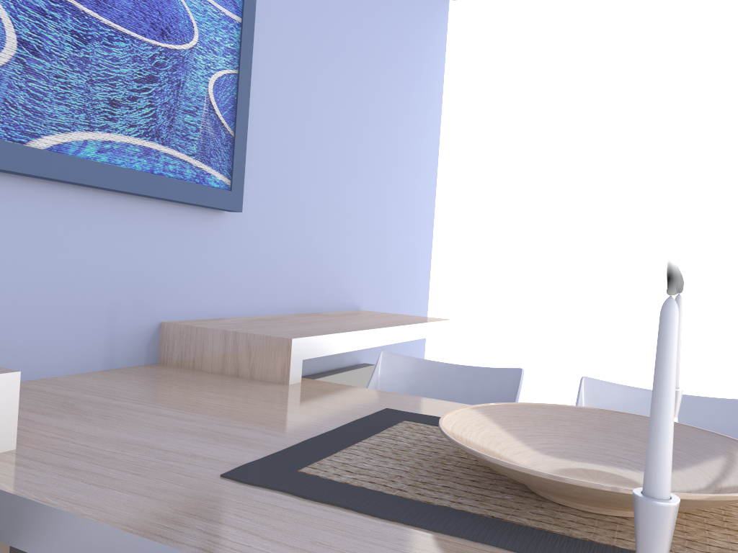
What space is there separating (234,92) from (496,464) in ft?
5.10

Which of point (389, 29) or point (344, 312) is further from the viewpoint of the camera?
point (389, 29)

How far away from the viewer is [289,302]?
2.49 meters

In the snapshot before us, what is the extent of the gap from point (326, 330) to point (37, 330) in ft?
2.59

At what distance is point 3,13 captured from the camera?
4.37 feet

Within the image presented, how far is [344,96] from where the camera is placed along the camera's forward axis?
2.77 meters

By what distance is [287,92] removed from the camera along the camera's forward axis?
2382 millimetres

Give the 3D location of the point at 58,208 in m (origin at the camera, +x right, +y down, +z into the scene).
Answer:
(-0.76, -0.17, 1.55)

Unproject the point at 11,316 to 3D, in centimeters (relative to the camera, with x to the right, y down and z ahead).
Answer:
(-82, 9, 146)

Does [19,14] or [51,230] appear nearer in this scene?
[19,14]

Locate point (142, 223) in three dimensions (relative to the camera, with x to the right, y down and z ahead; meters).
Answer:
(-0.64, -0.15, 1.80)

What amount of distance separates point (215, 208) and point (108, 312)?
1.55 ft

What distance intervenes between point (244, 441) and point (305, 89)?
67.2 inches

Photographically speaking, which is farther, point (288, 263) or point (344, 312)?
point (344, 312)

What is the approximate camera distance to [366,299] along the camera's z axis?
3088mm

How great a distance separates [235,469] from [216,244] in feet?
4.03

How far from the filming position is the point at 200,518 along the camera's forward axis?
2.55ft

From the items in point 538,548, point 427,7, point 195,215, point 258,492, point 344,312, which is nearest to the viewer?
point 538,548

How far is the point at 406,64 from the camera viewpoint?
10.9 feet

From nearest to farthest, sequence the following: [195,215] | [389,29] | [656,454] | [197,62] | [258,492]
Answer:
[656,454] → [258,492] → [197,62] → [195,215] → [389,29]

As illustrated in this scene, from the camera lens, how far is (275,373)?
170cm

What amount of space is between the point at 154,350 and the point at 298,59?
4.06 feet

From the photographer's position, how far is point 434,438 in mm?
1225
